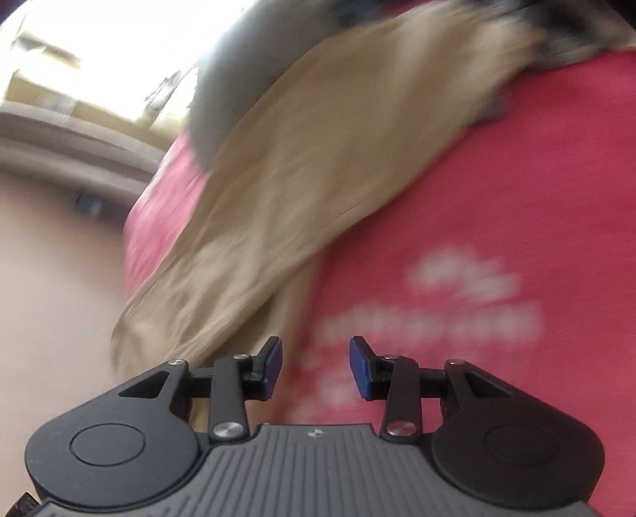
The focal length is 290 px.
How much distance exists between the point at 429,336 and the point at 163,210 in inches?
24.21

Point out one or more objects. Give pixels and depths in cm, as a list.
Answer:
- bare pink bedspread (497, 198): 15.0 cm

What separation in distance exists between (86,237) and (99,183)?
0.315 meters

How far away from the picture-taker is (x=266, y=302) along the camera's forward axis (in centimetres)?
25.8

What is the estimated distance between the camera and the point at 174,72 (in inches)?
59.36

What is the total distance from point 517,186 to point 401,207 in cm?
8.2

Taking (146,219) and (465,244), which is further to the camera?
(146,219)

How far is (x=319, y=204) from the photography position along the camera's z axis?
0.234 meters

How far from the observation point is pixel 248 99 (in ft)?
0.857

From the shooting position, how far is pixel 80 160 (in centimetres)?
113.1

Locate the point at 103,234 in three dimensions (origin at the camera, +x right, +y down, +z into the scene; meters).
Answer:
(-1.227, -0.208, 1.362)

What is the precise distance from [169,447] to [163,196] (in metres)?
0.684

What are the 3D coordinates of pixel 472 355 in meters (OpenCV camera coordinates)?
(0.084, 0.046, 0.141)

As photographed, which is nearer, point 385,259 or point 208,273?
point 385,259

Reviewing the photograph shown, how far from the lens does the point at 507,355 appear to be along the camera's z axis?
127mm

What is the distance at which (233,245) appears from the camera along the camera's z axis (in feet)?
1.009

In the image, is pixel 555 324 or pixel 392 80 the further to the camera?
pixel 392 80

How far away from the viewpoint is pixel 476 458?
44 millimetres
